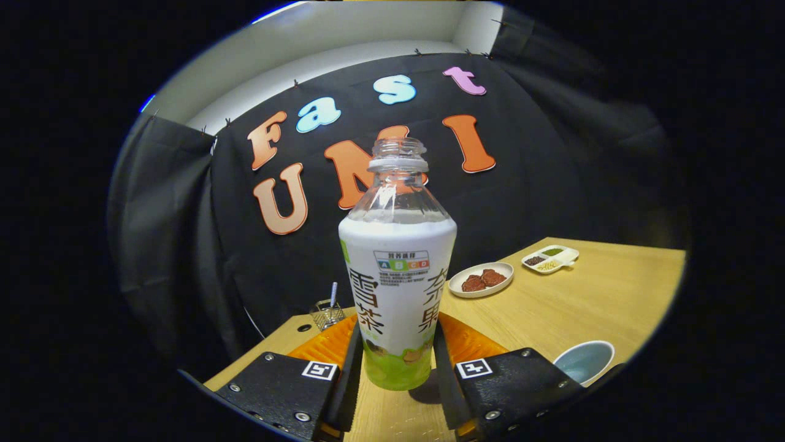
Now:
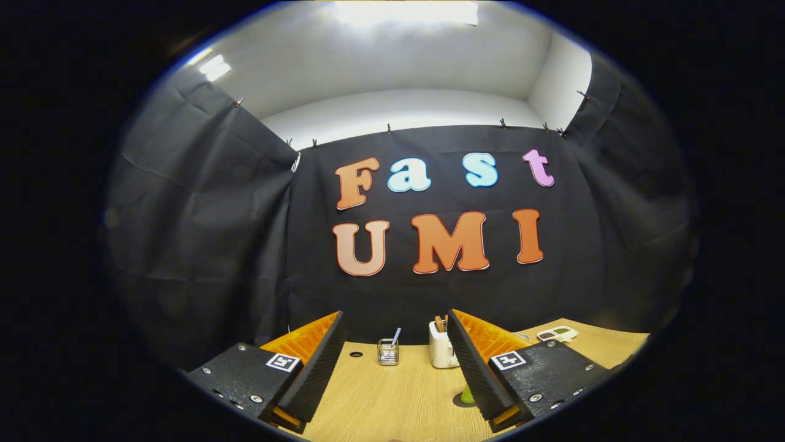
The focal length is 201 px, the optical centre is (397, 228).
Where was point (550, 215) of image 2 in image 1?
[489, 119]
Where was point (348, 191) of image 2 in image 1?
[260, 149]
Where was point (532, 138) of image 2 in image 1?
[452, 60]
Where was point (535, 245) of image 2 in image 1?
[481, 151]
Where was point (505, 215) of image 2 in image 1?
[433, 124]
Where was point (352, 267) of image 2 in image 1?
[280, 226]
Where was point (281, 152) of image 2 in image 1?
[195, 140]
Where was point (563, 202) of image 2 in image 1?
[501, 107]
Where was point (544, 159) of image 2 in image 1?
[470, 74]
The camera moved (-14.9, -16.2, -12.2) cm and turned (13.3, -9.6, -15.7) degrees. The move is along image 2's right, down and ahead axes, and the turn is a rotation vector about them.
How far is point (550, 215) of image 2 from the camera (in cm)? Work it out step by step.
Same point in image 1: (489, 119)
Lens distortion: too large to triangulate
Depth by eye ≈ 82.7 cm
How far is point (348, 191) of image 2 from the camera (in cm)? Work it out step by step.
Same point in image 1: (260, 149)
Lens distortion: too large to triangulate
Depth by eye ≈ 104.6 cm
